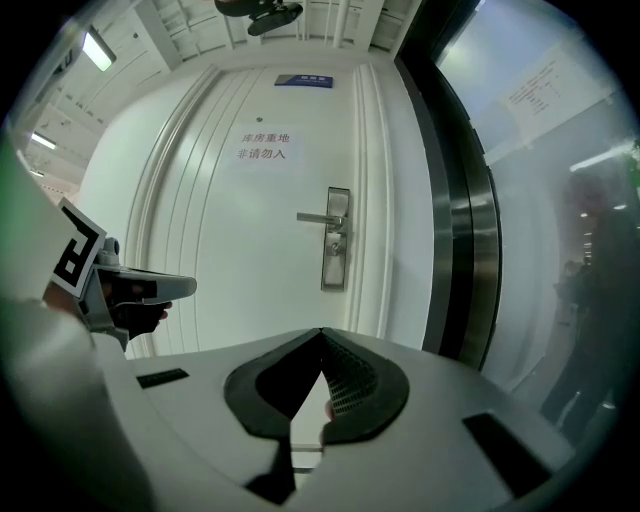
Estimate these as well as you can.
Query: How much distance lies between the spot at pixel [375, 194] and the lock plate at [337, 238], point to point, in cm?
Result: 18.5 cm.
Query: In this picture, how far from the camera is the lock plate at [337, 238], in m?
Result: 0.458 m.
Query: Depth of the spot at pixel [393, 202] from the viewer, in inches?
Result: 17.1 in.
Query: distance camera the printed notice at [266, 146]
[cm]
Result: 46.8 cm.
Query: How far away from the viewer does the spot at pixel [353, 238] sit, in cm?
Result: 45.8 cm.
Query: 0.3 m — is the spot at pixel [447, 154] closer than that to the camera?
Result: Nope.
